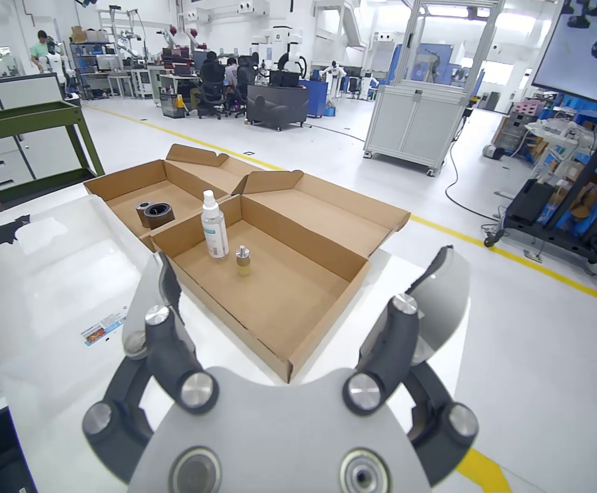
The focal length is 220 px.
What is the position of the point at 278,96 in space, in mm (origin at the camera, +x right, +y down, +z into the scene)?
(-190, -1968, 3150)

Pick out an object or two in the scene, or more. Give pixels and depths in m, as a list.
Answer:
- spray bottle (214, 224): 0.393 m

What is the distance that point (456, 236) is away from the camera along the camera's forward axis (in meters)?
1.581

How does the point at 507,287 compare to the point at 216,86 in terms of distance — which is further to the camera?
the point at 216,86

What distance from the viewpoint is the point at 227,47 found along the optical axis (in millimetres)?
5817

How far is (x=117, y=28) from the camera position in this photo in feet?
15.589

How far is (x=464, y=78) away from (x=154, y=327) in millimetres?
3112

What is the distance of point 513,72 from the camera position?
155.23 inches

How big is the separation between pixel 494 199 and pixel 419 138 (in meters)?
0.970

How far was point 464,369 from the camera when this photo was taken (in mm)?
867

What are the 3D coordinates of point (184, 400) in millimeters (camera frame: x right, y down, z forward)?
(-26, 41, 53)

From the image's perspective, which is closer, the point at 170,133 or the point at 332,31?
the point at 170,133

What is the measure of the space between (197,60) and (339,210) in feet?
15.967

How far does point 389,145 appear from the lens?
7.931ft

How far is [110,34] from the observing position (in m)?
4.692

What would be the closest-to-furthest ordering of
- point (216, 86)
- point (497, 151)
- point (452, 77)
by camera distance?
1. point (452, 77)
2. point (497, 151)
3. point (216, 86)

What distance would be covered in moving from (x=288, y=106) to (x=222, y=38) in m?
4.567

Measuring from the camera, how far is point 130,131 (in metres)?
2.930
